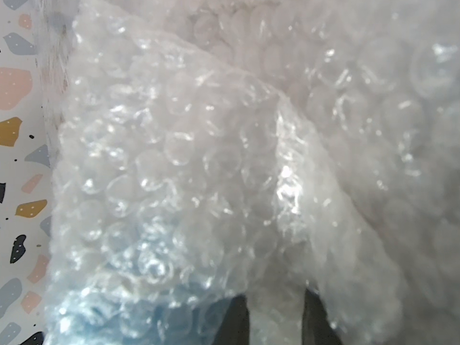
Would you say the bubble wrap sheet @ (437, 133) is left or right of the gripper?
I'm going with right.

quick one: wrist camera frame, up or down for the fingers to point at the bubble wrap sheet
Move the hand up.

